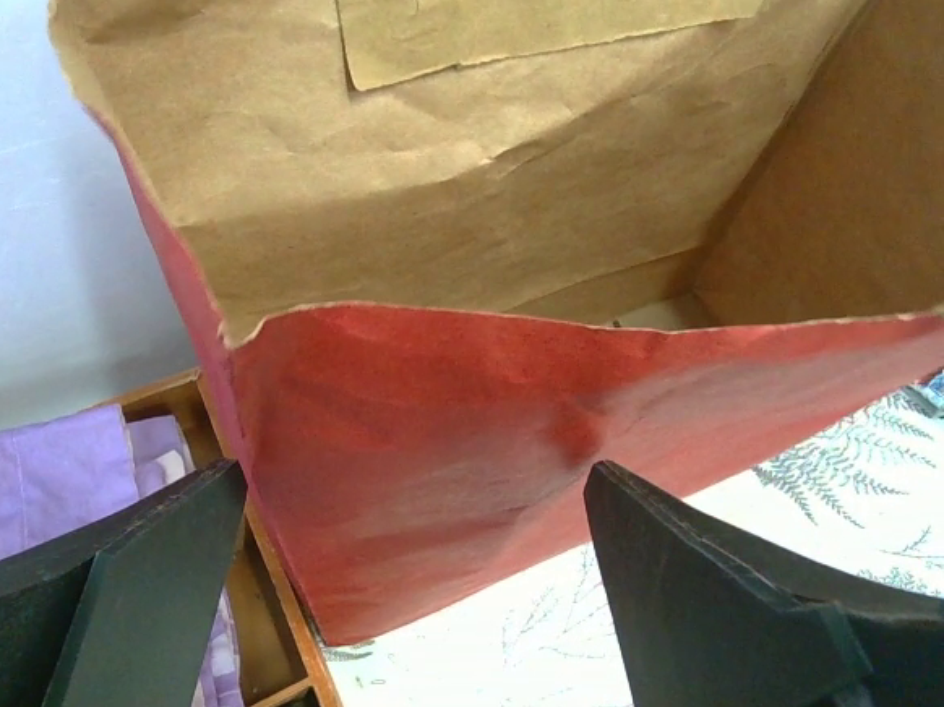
The brown paper seen at (401, 38): how far in front of the fingers, along the direction the hand points?
1) 0.123 meters
2) 0.066 meters
1
Tell me the sideways offset of the brown paper seen at (401, 38) relative to the end effector.
0.004 meters to the left
